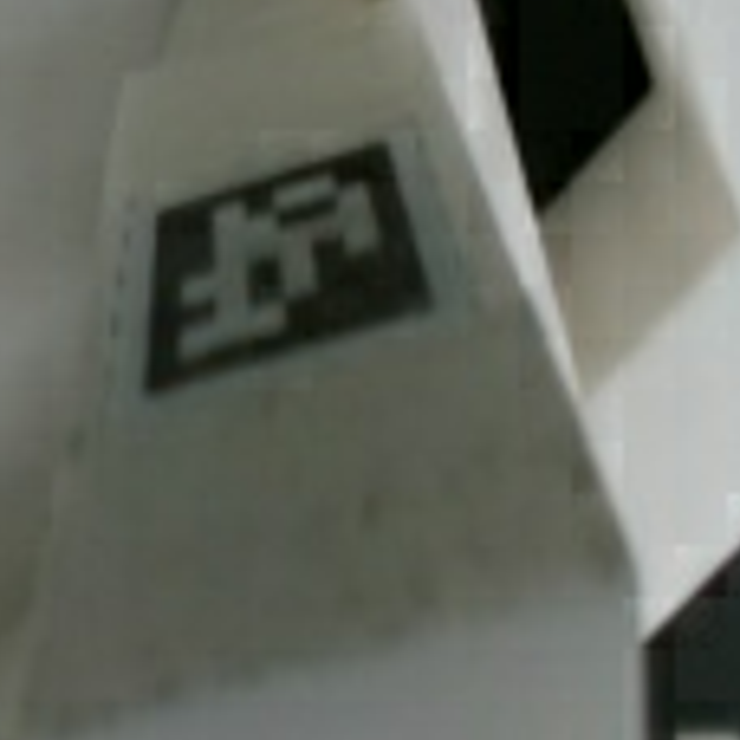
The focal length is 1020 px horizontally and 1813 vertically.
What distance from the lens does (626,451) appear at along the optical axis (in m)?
0.122

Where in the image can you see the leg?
(301, 405)

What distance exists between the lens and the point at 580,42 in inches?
4.88

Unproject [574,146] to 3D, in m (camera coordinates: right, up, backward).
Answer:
(0.025, 0.015, -0.127)

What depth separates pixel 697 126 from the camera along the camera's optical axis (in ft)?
0.379

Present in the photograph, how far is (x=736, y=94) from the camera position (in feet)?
0.371

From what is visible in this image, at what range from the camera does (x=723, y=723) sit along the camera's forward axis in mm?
168

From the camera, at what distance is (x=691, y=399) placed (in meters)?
0.121

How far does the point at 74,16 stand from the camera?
13.8 centimetres

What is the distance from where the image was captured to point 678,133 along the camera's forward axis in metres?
0.119

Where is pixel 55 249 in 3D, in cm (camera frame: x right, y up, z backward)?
(-4.6, 1.0, -14.6)
